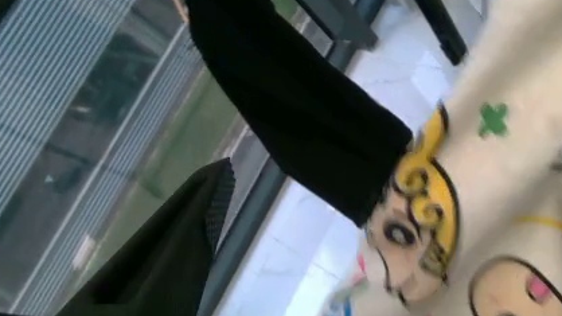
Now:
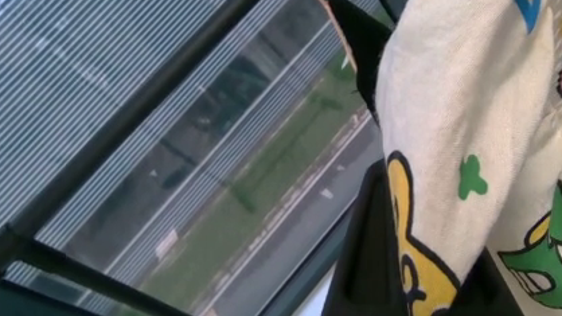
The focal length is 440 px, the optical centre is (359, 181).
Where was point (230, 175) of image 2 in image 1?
[139, 165]
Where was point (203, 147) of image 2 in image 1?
[100, 141]
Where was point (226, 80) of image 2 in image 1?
[108, 63]
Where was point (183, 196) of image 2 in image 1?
[90, 198]
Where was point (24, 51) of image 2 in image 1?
out of view
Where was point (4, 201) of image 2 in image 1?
out of view
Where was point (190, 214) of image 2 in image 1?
[103, 215]
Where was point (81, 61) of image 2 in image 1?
out of view
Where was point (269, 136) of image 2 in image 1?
[172, 116]
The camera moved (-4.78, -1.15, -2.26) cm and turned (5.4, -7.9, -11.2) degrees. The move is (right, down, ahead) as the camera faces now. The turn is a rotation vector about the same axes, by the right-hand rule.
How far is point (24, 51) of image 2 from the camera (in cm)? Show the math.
Match in image 1: out of view, so can't triangulate
Estimated depth ≈ 91.1 cm
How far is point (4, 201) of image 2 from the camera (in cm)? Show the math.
Match in image 1: out of view, so can't triangulate
Estimated depth ≈ 96.7 cm
